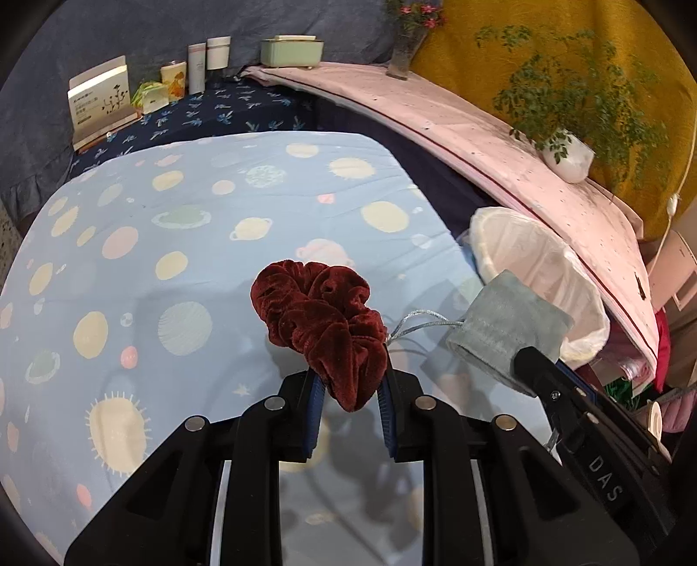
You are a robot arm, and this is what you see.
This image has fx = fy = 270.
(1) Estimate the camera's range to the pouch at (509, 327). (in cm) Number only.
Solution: 14.7
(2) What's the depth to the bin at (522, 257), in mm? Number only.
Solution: 396
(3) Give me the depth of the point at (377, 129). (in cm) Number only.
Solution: 62.8
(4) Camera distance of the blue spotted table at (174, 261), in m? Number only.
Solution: 0.211
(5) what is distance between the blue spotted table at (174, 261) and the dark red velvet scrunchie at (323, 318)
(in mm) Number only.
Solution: 189
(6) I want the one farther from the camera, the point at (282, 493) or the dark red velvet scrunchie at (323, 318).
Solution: point at (282, 493)
